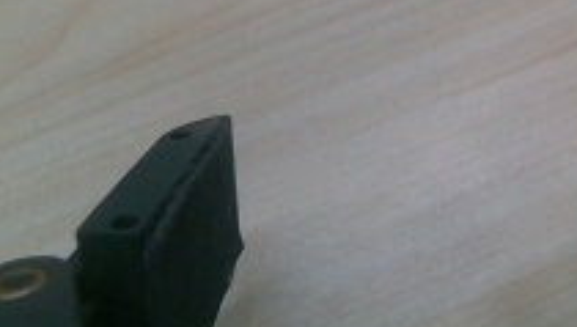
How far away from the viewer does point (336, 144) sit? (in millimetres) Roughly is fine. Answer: 137 mm
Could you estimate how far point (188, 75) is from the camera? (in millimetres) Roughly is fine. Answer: 146 mm
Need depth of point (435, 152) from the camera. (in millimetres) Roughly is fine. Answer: 135 mm
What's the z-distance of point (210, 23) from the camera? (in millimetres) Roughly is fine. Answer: 151 mm
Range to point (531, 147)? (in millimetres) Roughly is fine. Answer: 134 mm
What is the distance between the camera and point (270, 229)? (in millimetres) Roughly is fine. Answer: 130 mm
